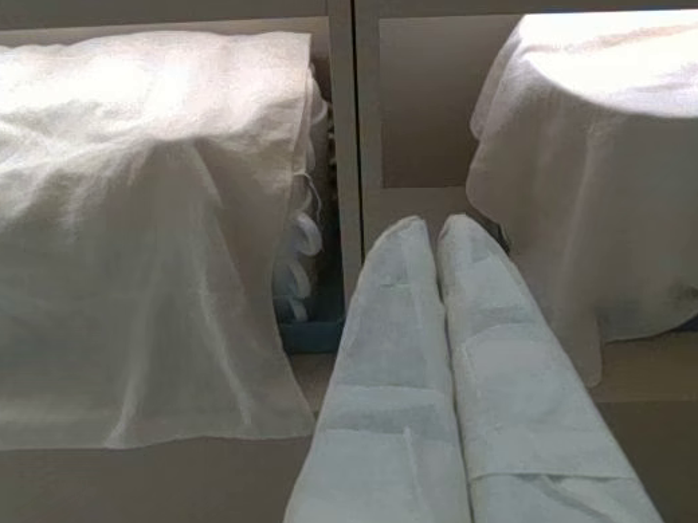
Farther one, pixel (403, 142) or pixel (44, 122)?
Pixel (403, 142).

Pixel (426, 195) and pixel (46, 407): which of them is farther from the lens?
Pixel (426, 195).

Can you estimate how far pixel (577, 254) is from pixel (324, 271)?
0.237 m.

